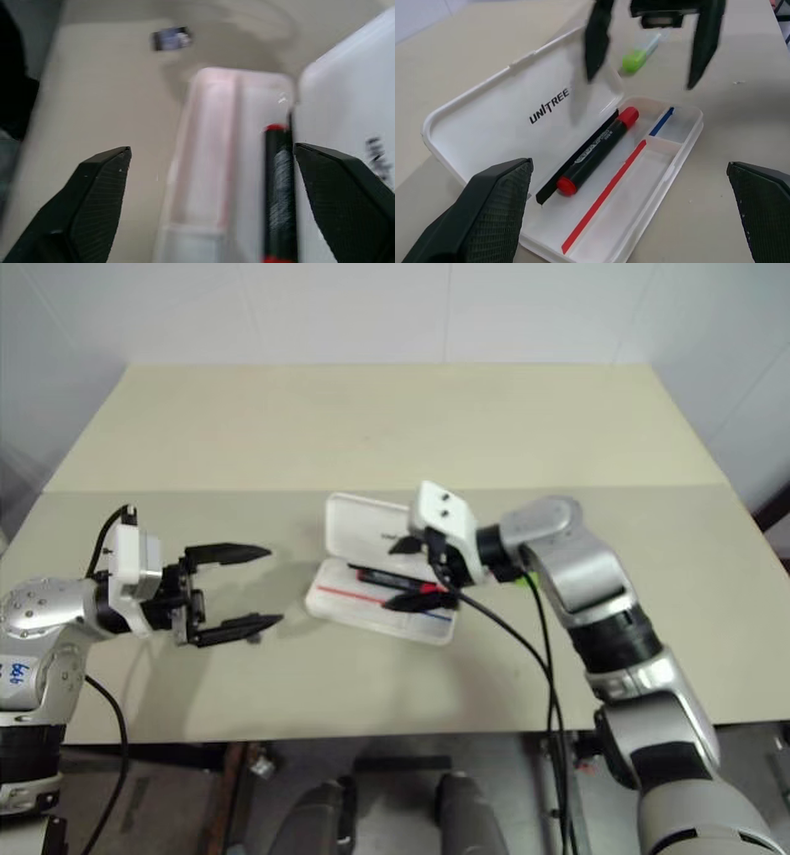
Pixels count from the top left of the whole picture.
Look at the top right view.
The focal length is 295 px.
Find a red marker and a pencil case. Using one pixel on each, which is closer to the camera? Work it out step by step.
Red marker: pixel (595, 153), depth ≈ 25.9 cm
Pencil case: pixel (595, 224), depth ≈ 21.8 cm
Depths: 21.8 < 25.9
Closer to the camera: pencil case
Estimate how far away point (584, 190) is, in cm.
24.6
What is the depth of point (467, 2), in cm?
77.3
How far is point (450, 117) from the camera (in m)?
0.182
